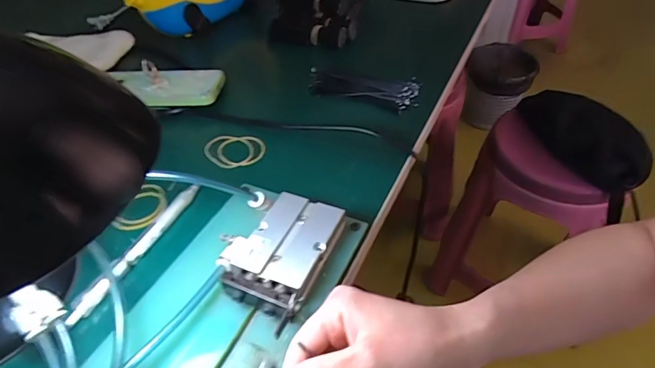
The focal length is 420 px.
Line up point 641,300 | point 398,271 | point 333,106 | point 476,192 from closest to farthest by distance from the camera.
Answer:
point 641,300
point 333,106
point 476,192
point 398,271

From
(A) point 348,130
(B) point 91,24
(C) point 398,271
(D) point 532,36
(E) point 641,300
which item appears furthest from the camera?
(D) point 532,36

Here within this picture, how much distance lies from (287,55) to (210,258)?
1.206ft

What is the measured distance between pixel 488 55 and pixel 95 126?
1.616m

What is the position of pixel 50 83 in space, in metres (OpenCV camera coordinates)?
(-0.107, -0.039, 0.160)

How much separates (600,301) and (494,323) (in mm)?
101

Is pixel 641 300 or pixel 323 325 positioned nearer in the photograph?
pixel 323 325

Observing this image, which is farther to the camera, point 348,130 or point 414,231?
point 414,231

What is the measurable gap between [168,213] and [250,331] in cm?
13.6

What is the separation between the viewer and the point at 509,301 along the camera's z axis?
0.864ft

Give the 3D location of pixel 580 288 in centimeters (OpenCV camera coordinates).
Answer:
(17.5, 7.2, 28.7)

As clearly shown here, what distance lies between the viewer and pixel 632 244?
0.308m

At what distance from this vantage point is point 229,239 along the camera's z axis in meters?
0.310

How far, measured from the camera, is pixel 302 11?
0.607m

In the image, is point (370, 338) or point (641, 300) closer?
point (370, 338)

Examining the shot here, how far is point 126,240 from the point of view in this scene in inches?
13.50

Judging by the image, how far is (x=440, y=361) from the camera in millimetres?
230

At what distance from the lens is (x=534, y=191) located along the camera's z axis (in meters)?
0.791

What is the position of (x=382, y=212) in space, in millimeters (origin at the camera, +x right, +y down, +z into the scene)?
(47, 24, 352)

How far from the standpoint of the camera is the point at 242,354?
0.259 metres

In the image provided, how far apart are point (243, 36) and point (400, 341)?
1.854 feet

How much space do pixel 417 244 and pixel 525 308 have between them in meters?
0.983

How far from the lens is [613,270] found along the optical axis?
0.963 ft
